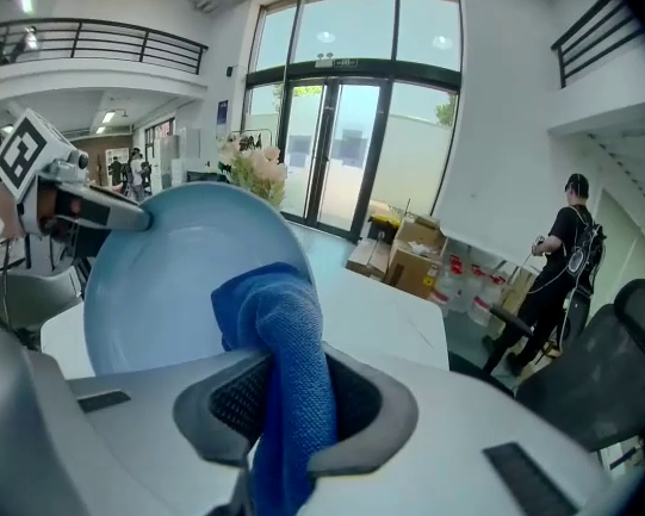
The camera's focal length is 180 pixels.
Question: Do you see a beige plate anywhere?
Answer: No.

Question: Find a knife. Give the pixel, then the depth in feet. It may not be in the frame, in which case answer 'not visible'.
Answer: not visible

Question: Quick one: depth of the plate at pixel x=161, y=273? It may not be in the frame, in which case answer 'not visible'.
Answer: 0.5 ft.

